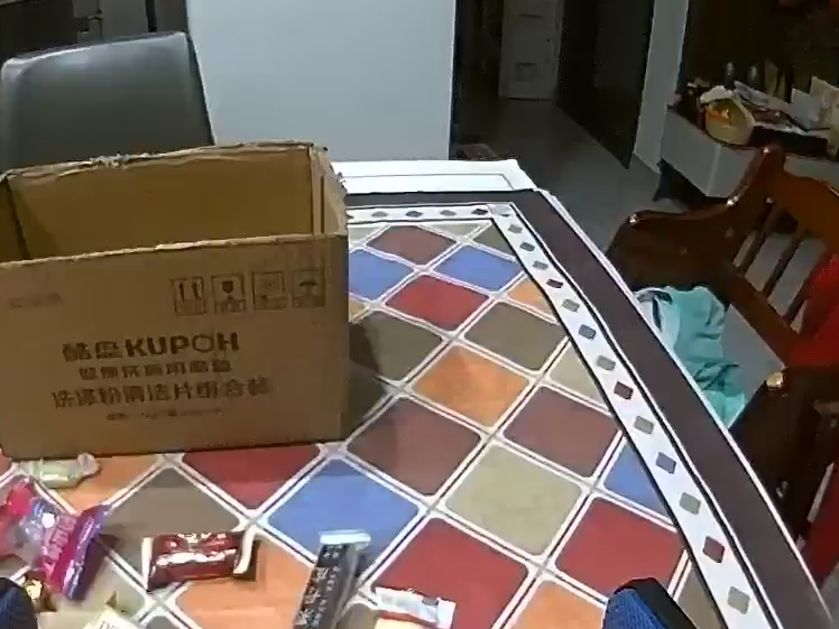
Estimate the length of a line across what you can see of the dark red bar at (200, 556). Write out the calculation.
Actual size ≈ 6.1 cm
Endpoints: (144, 563), (254, 550)
Apparent size = sqrt((254 - 144)^2 + (563 - 550)^2) = 111 px
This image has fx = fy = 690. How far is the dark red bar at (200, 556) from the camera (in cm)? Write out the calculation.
Depth = focal length * actual size / apparent size = 690 * 6.1 / 111 = 37.9 cm
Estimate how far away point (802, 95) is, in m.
2.010
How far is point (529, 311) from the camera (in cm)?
56.1
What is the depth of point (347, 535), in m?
0.371
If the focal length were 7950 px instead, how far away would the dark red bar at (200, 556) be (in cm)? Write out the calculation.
Depth = focal length * actual size / apparent size = 7950 * 6.1 / 111 = 436.9 cm
